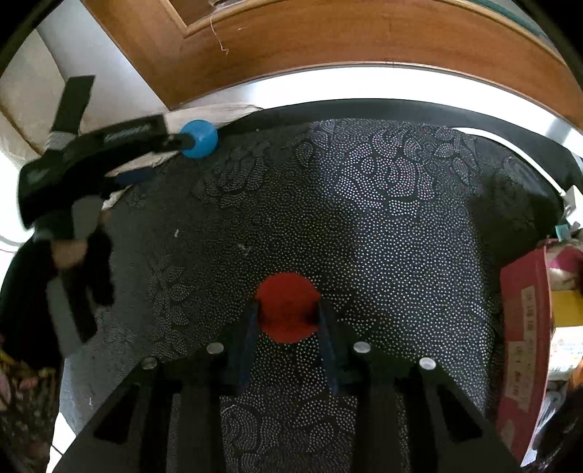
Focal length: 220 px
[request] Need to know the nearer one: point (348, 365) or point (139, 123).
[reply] point (348, 365)
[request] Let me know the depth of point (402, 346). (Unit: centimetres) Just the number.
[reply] 13
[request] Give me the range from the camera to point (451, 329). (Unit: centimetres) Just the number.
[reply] 13
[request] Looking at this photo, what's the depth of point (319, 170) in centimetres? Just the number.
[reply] 20
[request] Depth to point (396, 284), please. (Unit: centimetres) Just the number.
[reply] 15
